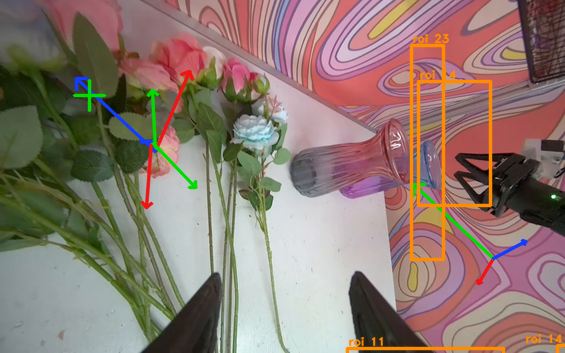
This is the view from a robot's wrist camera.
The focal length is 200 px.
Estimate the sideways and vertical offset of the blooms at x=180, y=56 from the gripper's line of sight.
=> 13.3 cm left / 9.9 cm up
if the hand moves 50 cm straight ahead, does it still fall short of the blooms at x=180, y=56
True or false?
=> false
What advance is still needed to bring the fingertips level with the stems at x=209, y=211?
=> about 18.1 cm
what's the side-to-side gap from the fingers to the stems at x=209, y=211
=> 11.0 cm left
